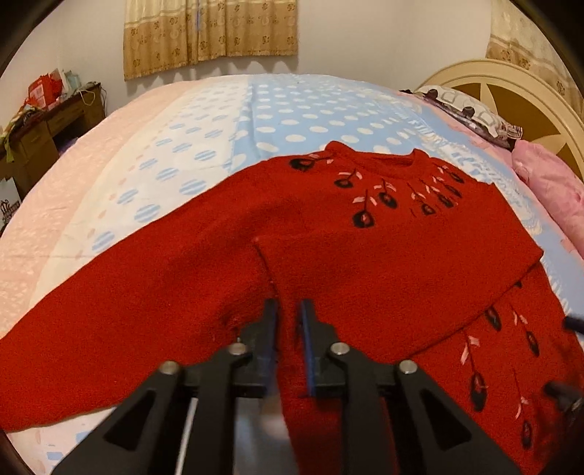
<question>Give me the depth of the red knit sweater seen at (329,256). Give it in millimetres.</question>
<answer>150 mm</answer>
<question>Find the depth of point (276,205). Give it in millimetres.</question>
<answer>187 mm</answer>
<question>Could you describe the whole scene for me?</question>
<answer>A red garment or cloth lies spread across a bed, with one part folded over a darker patterned red fabric. The bedding underneath is pale blue and peach with a light pattern, and dark gripper fingers reach in from the bottom. Patterned curtains, a wooden headboard and a cluttered dark nightstand are visible in the background.</answer>
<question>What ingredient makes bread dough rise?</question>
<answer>Yeast</answer>
<question>depth from camera for point (145,307)
Give it in millimetres.</question>
<answer>126 mm</answer>
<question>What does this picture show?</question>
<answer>It shows a dark gripper reaching over red fabric laid out on a bed with pale blue and peach bedding.</answer>
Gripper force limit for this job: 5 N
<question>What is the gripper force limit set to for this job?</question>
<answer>5 N</answer>
